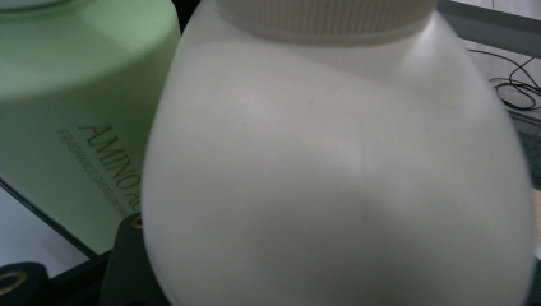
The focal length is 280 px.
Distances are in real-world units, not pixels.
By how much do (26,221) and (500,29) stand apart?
5.390 ft

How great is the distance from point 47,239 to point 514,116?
1637 millimetres

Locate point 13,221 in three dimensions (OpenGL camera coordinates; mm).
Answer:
(-222, -60, -239)

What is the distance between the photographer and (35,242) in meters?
0.228

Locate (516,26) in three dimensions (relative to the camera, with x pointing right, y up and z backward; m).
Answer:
(1.044, 0.537, -1.172)

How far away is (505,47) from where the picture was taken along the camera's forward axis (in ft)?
4.045

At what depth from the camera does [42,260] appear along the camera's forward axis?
0.717ft

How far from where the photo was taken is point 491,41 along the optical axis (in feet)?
4.023

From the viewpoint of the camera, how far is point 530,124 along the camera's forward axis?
1174mm

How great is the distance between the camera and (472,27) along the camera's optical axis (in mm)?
1187

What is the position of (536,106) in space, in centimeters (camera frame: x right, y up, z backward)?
(126.6, 21.9, -131.0)

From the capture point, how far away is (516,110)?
1278 millimetres

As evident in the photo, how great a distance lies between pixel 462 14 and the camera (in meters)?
1.175

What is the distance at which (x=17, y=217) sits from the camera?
0.791 feet
